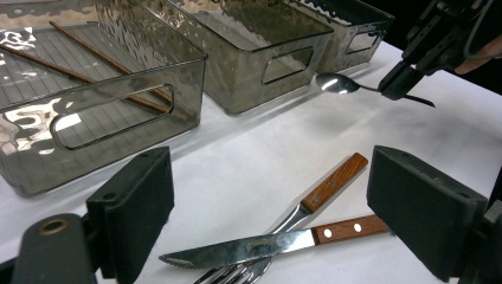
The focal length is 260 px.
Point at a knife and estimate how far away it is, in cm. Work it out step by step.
Position in the image: (236, 251)
Endpoints: (272, 235), (276, 253)
Apparent span = √((276 - 272)² + (253 - 235)²) = 18 px
Physical span ≈ 1.2 cm
Distance = focal length × physical span / apparent span = 260 × 1.2 / 18 = 17.3 cm
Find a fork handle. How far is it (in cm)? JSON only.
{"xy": [347, 170], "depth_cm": 23.9}
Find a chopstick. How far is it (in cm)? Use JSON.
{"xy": [69, 72], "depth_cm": 26.5}
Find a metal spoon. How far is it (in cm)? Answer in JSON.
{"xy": [333, 82], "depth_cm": 27.3}
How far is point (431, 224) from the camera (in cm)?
7.1
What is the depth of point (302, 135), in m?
0.280
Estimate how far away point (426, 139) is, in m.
0.322
